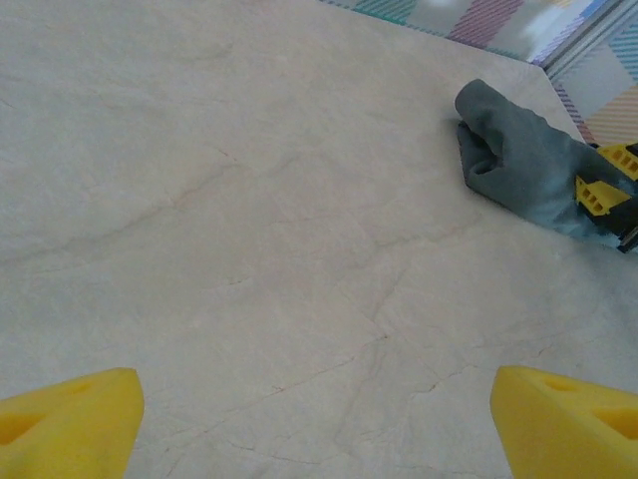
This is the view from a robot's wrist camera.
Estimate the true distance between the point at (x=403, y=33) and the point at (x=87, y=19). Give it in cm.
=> About 39.3 cm, straight-line.
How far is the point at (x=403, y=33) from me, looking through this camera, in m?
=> Roughly 0.540 m.
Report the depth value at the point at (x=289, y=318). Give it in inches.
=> 11.1 in from the camera.
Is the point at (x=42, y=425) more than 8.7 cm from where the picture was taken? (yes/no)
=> No
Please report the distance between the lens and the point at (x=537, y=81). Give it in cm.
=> 65.0 cm from the camera.
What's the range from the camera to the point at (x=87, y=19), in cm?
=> It's roughly 33.1 cm from the lens.
